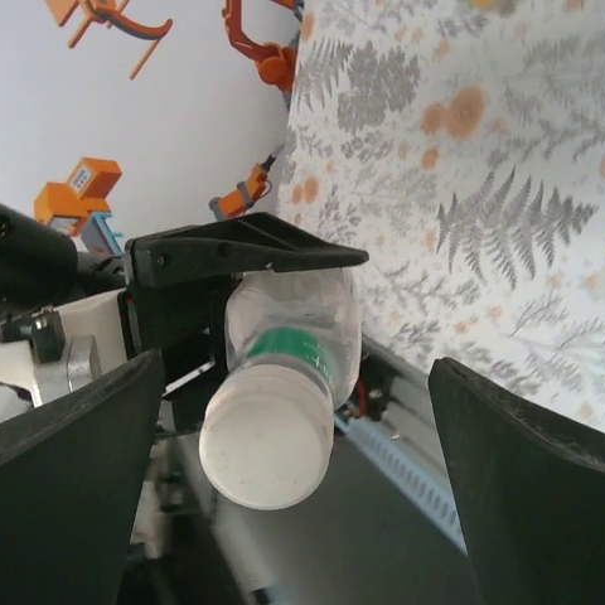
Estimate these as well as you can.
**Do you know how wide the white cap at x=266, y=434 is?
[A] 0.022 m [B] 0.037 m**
[B]

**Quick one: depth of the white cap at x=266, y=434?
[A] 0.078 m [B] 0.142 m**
[B]

